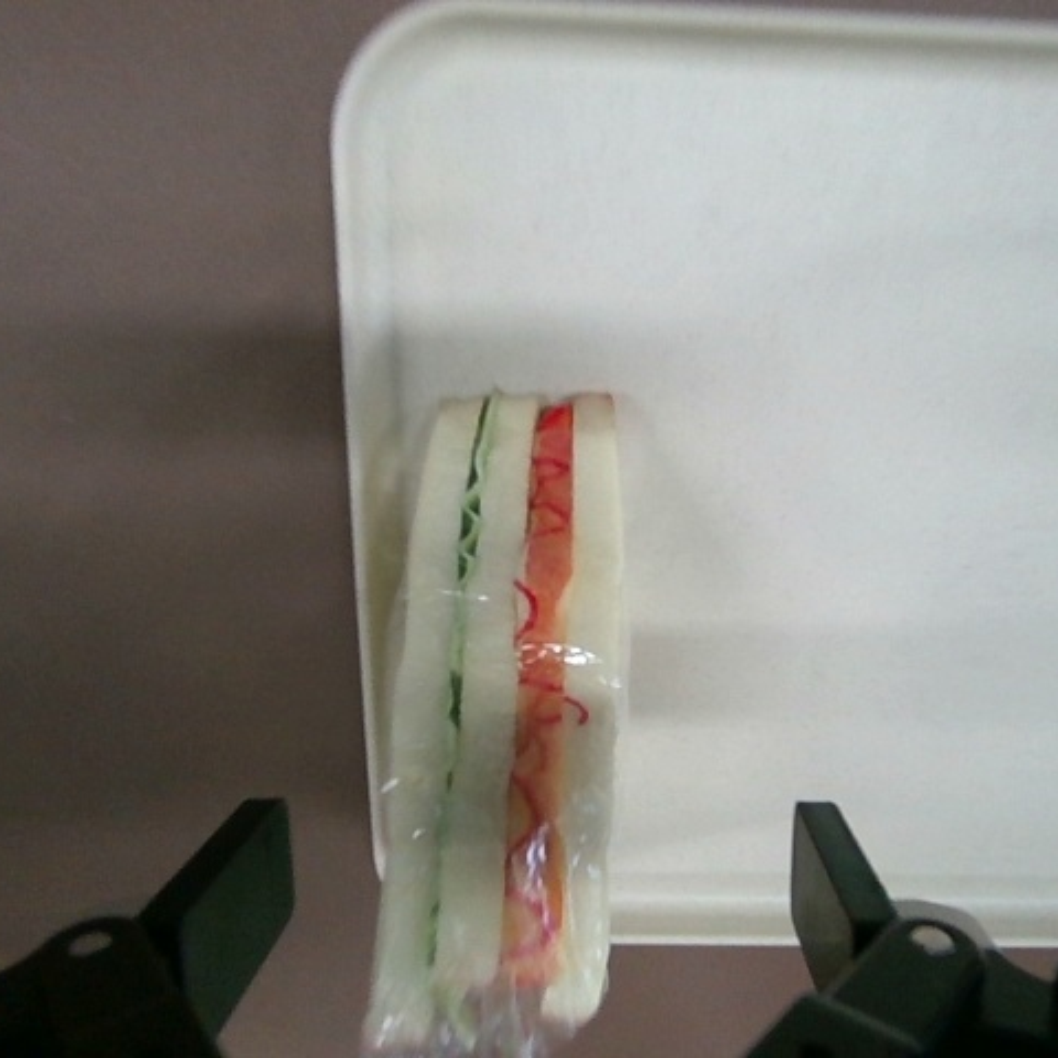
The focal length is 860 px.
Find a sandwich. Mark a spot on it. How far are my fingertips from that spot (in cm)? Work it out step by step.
Where the fingertips would meet: pixel (548, 814), depth: about 16.3 cm
Sandwich: pixel (508, 730), depth: about 17.9 cm
Ahead = object depth - fingertip depth = 17.9 - 16.3 = 1.6 cm
Right of the fingertips: about -1.0 cm
Down from the fingertips: about -1.3 cm
Distance = sqrt(ahead^2 + right^2 + down^2) = sqrt(1.6^2 + (-1.0)^2 + (-1.3)^2) = 2.3 cm
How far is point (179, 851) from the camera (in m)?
0.275
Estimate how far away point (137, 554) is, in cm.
24.4
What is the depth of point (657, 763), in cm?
26.8
